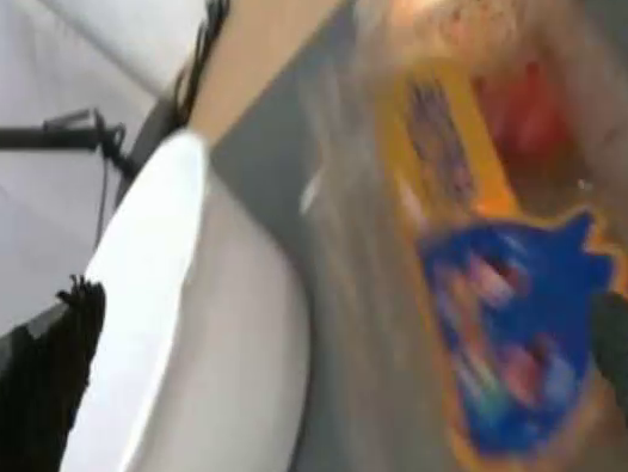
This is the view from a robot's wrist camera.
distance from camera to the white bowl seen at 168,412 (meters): 0.235
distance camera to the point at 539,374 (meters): 0.186
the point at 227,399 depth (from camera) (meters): 0.257
